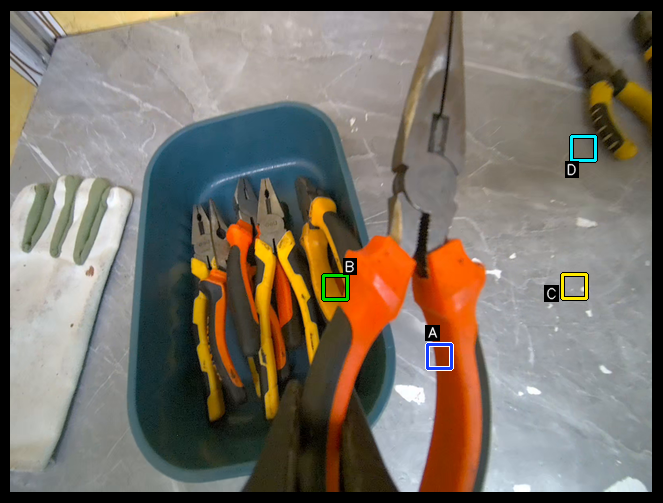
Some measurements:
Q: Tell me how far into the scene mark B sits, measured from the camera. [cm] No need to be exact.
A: About 20 centimeters.
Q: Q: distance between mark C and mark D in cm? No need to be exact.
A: approx 13 centimeters
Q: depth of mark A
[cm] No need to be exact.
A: The camera is 9 centimeters from mark A.
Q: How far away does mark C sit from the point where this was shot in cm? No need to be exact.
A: About 23 centimeters from the camera.
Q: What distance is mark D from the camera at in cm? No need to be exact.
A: Mark D sits about 27 centimeters away.
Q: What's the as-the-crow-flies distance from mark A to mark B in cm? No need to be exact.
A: 12 centimeters
